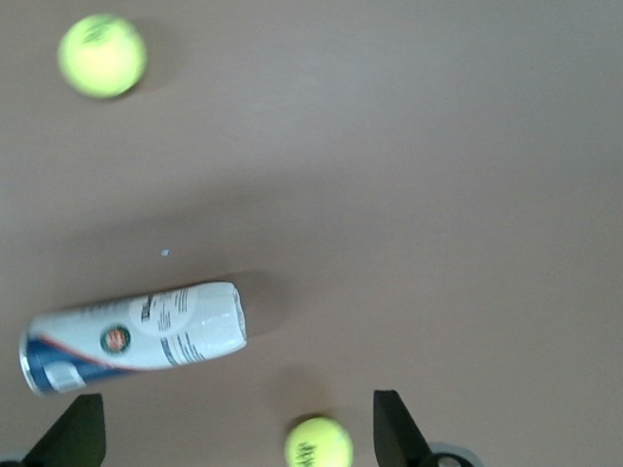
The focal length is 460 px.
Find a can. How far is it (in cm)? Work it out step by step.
Position in the image: (79, 348)
Edges: (20, 361), (241, 311)
Apparent size = √((241 - 20)² + (361 - 311)²) = 227 px
Real size ≈ 21.7 cm
Depth = focal length · real size / apparent size = 460 · 21.7 / 227 = 44.0 cm
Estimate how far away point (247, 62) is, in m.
0.454
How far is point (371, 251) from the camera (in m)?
0.494
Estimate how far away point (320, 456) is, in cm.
47.7
